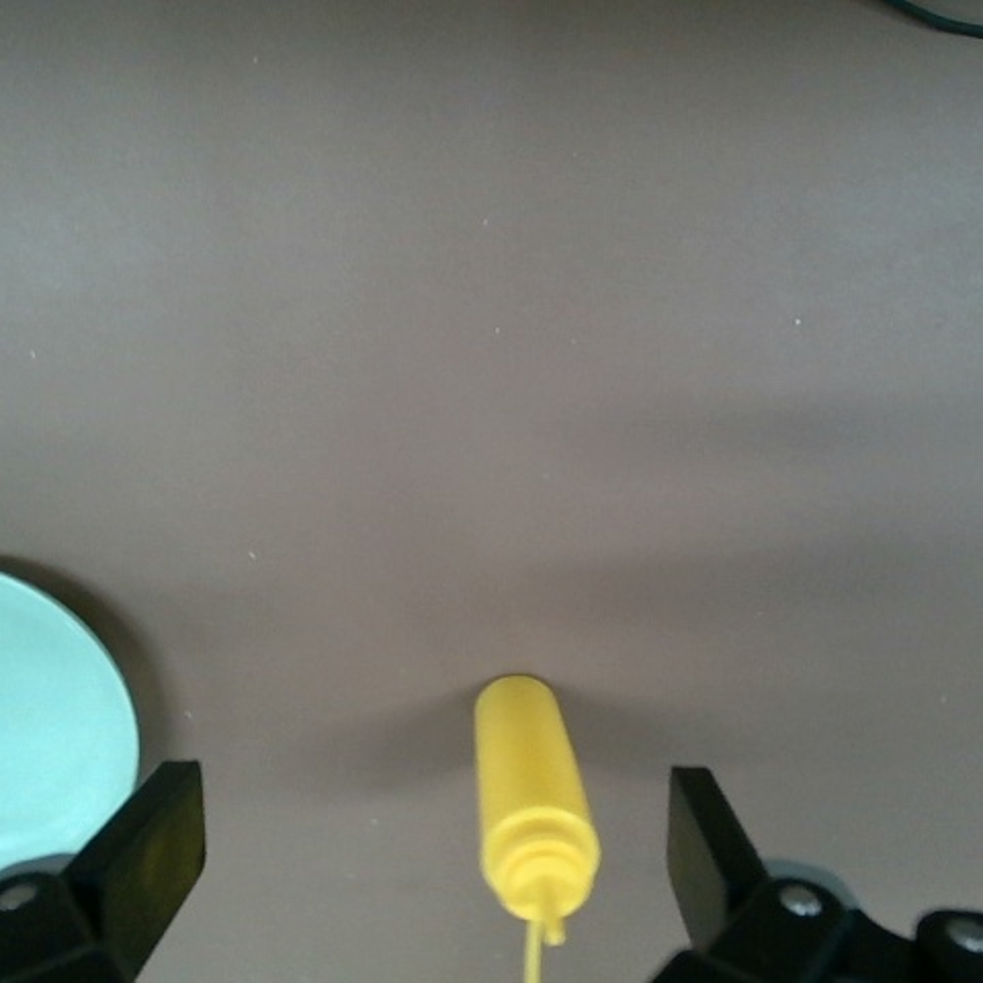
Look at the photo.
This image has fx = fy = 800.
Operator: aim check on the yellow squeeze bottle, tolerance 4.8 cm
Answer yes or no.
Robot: no
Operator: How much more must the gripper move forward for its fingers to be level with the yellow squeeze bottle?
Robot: 14.5 cm
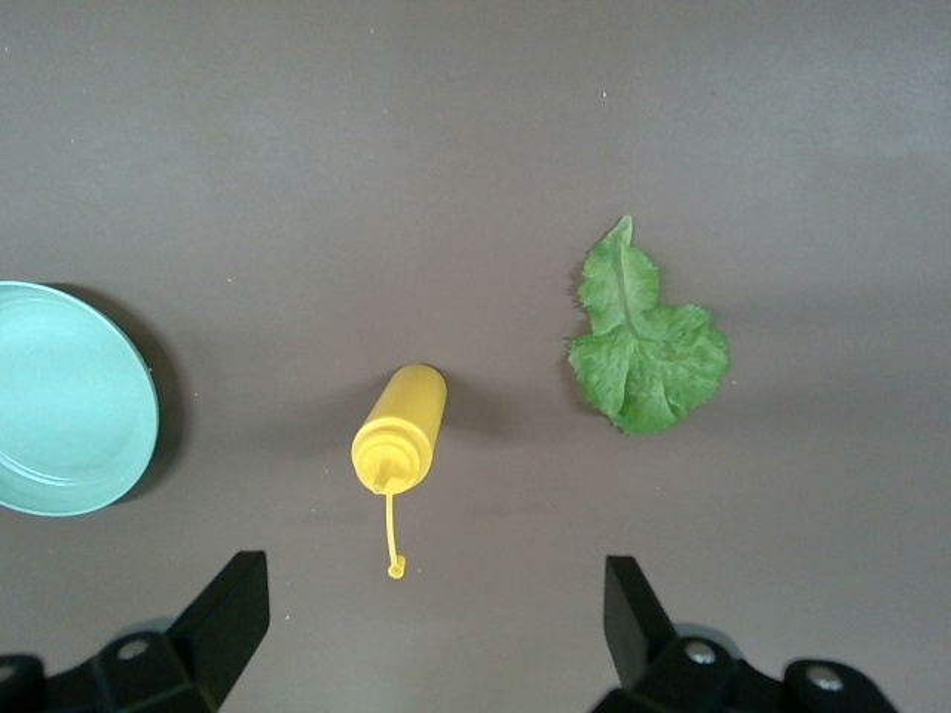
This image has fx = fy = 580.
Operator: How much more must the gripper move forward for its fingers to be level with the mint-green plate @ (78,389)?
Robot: 31.5 cm
